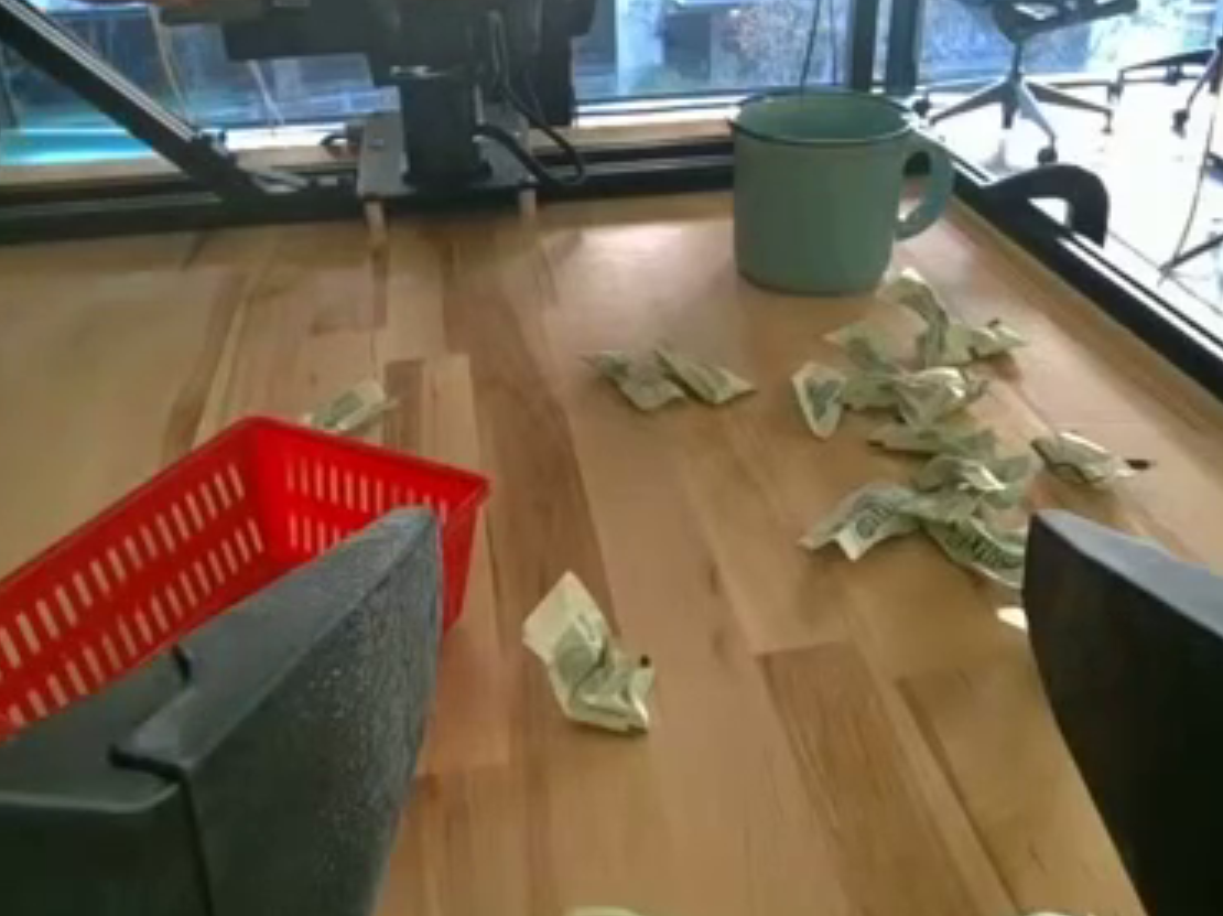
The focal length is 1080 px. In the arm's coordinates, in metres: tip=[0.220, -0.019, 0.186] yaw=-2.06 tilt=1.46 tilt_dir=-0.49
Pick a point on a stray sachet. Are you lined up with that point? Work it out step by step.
Stray sachet: pixel (603, 679)
Spot straight below the gripper: below the image
Gap right in the image ≈ -0.032 m
Gap up in the image ≈ 0.197 m
Image right, in the arm's axes = (cos(yaw), sin(yaw)) = (cos(-2.06), sin(-2.06)) = (-0.470, -0.883)
Image up, in the arm's axes = (-sin(yaw), cos(yaw)) = (0.883, -0.470)
Move = gap right × image right + gap up × image up = -0.032 × (-0.470, -0.883) + 0.197 × (0.883, -0.470) = (0.189, -0.064) m
Target = tip + move = (0.220, -0.019) + (0.189, -0.064) = (0.409, -0.083) m
Length of the move = √(0.189² + (-0.064)²) = 0.200 m
Lined up (within 0.02 m)? 0.200 ≥ 0.02, so no
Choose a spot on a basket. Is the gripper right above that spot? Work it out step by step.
Basket: pixel (279, 484)
Spot straight below the gripper: below the image
Gap right in the image ≈ -0.158 m
Gap up in the image ≈ 0.263 m
Image right, in the arm's axes = (cos(yaw), sin(yaw)) = (cos(-2.06), sin(-2.06)) = (-0.470, -0.883)
Image up, in the arm's axes = (-sin(yaw), cos(yaw)) = (0.883, -0.470)
Move = gap right × image right + gap up × image up = -0.158 × (-0.470, -0.883) + 0.263 × (0.883, -0.470) = (0.306, 0.016) m
Target = tip + move = (0.220, -0.019) + (0.306, 0.016) = (0.526, -0.003) m
Length of the move = √(0.306² + 0.016²) = 0.306 m
Lined up (within 0.02 m)? 0.306 ≥ 0.02, so no
